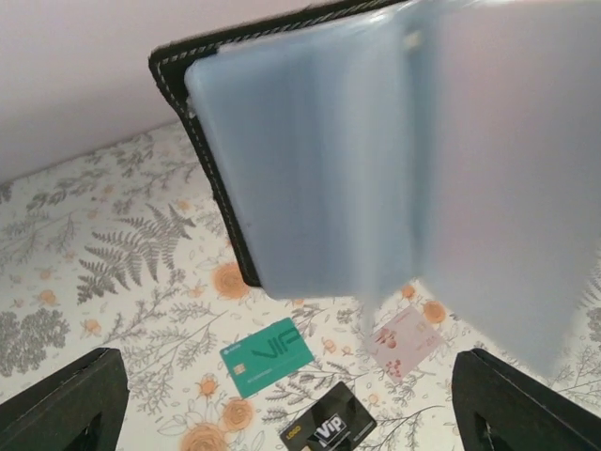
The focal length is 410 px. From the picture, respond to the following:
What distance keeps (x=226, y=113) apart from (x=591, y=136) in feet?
0.36

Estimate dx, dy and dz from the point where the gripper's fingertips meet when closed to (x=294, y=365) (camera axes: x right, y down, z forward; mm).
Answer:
(-4, 111, 325)

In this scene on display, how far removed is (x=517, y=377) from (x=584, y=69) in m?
0.10

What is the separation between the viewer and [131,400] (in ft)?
1.21

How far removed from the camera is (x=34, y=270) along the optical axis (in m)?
0.42

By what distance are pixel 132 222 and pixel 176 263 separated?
0.257ft

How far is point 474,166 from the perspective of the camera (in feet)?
0.45

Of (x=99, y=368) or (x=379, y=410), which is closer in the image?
(x=99, y=368)

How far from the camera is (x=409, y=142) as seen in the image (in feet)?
0.45

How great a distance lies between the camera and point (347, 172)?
13.7cm

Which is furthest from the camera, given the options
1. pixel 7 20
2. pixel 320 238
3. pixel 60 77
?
pixel 60 77

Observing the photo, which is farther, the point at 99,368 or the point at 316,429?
the point at 316,429

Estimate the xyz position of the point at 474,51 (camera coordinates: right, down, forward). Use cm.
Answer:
(5.0, -5.0, 11.9)

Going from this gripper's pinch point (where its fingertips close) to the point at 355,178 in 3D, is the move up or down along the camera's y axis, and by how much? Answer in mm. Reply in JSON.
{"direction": "up", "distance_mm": 50}

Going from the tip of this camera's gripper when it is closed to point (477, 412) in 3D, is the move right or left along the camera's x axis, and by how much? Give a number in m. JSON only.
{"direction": "right", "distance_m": 0.042}

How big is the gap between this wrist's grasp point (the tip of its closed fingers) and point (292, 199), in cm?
6.4

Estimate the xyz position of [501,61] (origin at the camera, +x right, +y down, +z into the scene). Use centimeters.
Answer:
(5.9, -4.8, 12.0)

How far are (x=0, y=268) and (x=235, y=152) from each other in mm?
414

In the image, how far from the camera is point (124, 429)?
1.163 ft

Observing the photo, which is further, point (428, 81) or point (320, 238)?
point (320, 238)

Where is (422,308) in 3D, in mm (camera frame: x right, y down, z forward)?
(145, 99, 494)

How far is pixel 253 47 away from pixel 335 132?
0.04m

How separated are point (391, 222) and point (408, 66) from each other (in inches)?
2.13

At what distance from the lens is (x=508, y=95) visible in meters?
0.12

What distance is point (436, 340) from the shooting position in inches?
18.61

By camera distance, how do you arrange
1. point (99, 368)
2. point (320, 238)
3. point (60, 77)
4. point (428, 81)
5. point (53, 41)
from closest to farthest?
point (99, 368)
point (428, 81)
point (320, 238)
point (53, 41)
point (60, 77)

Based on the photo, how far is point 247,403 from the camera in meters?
0.39
